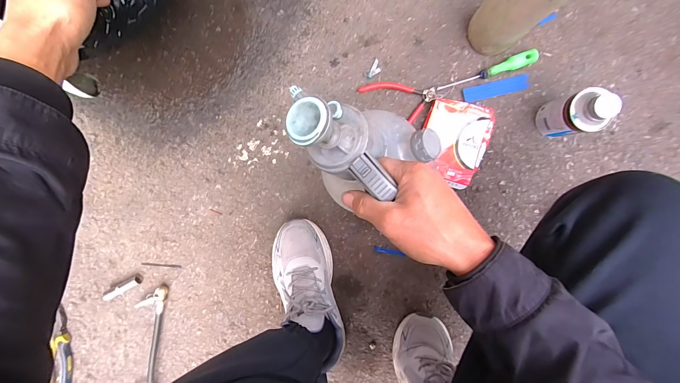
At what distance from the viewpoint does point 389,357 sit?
0.585m

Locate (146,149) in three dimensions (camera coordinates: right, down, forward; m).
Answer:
(-0.393, -0.085, 0.585)

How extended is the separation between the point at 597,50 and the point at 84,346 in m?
1.178

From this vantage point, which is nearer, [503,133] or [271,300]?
[503,133]

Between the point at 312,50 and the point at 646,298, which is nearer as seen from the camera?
the point at 646,298

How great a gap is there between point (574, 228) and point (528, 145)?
288mm

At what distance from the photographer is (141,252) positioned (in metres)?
0.602

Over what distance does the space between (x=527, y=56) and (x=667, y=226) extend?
0.369 m

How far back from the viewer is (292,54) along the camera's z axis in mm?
549

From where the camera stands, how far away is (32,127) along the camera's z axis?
0.208 metres

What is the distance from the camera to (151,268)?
1.996 ft

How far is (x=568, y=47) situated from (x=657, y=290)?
18.00 inches

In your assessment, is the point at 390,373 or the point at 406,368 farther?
the point at 390,373

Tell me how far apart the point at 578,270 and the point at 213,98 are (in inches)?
24.29

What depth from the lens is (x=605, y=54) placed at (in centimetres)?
51.1

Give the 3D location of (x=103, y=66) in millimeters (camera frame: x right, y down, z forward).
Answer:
(-470, -248, 573)

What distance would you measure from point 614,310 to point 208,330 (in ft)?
2.166

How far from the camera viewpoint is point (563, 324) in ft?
0.687

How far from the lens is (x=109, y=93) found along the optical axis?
1.887 ft

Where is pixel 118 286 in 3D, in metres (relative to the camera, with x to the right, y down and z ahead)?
(-0.460, 0.196, 0.597)

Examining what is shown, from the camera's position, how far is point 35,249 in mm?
185
